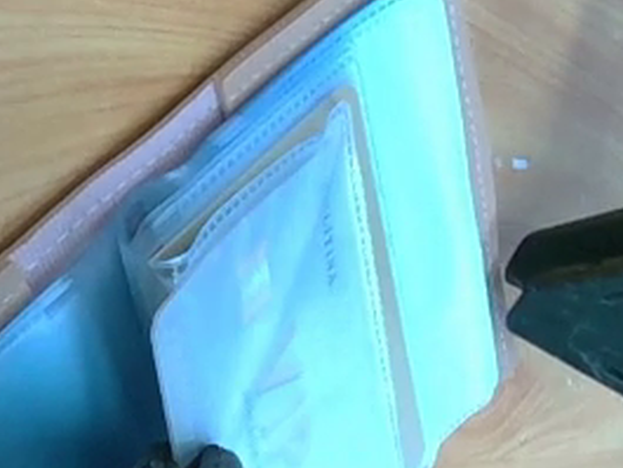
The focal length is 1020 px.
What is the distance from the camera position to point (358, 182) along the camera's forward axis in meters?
0.17

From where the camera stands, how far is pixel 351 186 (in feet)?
0.56

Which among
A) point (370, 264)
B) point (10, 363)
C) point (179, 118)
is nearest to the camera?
point (10, 363)

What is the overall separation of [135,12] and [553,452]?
0.649 feet

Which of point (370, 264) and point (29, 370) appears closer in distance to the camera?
point (29, 370)

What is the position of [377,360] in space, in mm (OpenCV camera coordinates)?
(12, 23, 186)

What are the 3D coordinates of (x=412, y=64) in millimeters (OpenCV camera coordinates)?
(16, -28, 180)

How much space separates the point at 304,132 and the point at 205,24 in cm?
2.2

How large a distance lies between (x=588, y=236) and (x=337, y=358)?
0.08m

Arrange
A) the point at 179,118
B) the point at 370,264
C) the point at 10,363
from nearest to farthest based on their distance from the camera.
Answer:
the point at 10,363, the point at 179,118, the point at 370,264

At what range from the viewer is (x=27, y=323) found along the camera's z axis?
4.92 inches

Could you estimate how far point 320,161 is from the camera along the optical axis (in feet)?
0.53

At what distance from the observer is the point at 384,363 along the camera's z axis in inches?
7.39

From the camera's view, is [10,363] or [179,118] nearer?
[10,363]

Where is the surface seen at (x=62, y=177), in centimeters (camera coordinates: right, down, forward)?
(-3.3, -0.7, 13.3)

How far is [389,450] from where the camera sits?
0.19m

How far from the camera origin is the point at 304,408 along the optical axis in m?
0.17

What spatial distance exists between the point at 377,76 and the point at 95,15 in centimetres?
5.5

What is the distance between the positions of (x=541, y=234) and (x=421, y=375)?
0.05 meters

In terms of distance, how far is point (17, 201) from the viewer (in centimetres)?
12.7

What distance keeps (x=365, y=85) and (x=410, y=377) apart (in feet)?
0.19

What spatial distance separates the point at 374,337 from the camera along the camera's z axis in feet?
0.60
